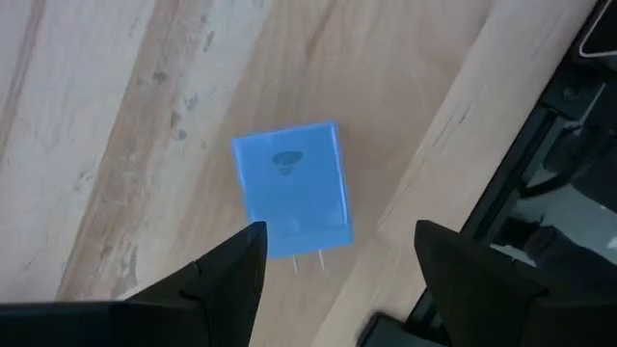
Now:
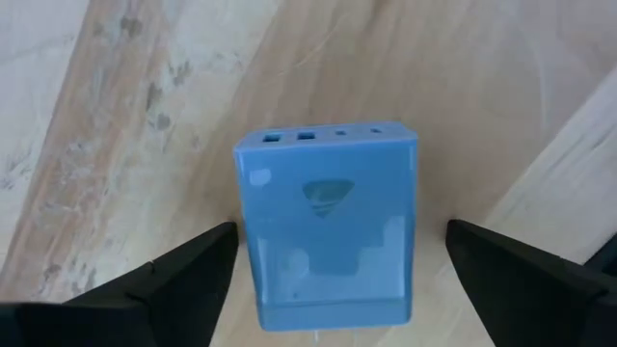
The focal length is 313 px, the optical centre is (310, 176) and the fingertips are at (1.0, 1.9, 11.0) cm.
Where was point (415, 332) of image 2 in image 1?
[370, 270]
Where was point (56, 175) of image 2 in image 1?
[110, 179]
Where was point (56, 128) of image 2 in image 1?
[111, 147]
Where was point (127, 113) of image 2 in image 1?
[158, 131]
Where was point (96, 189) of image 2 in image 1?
[138, 186]
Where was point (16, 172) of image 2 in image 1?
[84, 179]
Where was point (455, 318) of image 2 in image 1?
[397, 256]
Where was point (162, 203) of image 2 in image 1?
[182, 192]
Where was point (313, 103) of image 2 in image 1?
[277, 114]
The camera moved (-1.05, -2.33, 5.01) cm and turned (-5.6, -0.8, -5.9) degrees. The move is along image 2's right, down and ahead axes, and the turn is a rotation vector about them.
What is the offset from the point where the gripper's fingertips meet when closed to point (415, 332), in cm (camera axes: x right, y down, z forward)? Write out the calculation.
Same point in image 1: (370, 270)
Lens distortion: small
With the camera's turn undone = (370, 270) rotated by (5.6, 0.8, 5.9) degrees = (365, 243)
Parallax in y = 243 - 332 = -89 px
Pixels from centre = 243 - 176 = 67 px
Depth = (focal length * move down - pixels from centre * move ahead) / parallax = (313 * (-2.33) - 67 * 5.01) / (-89) = (-729.29 - 335.67) / (-89) = -1064.96 / (-89) = 12.0 cm
Right of the camera = (x - centre x) * depth / focal length = (415 - 310) * 12.0 / 313 = 4.0 cm
Down from the camera = (y - centre y) * depth / focal length = (332 - 176) * 12.0 / 313 = 6.0 cm
Offset = (right, down, depth) - fingertips = (4.0, 6.0, 12.0) - (1.0, 1.9, 11.0) = (3.0, 4.1, 1.0) cm
If I closed now, would that point be between the fingertips? no
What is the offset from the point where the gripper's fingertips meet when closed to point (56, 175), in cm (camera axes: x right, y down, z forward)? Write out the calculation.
Same point in image 1: (110, 179)
Lens distortion: small
With the camera's turn undone = (110, 179) rotated by (5.6, 0.8, 5.9) degrees = (117, 128)
Parallax in x = 117 - 56 = 61 px
Pixels from centre = 117 - 310 = -193 px
Depth = (focal length * move right - pixels from centre * move ahead) / parallax = (313 * (-1.05) - (-193) * 5.01) / 61 = (-328.65 - (-966.93)) / 61 = 638.28 / 61 = 10.5 cm
Right of the camera ~ -8.7 cm
Down from the camera ~ 0.0 cm
Offset = (right, down, depth) - fingertips = (-8.7, 0.0, 10.5) - (1.0, 1.9, 11.0) = (-9.7, -1.9, -0.5) cm
If I closed now, would that point be between the fingertips? no
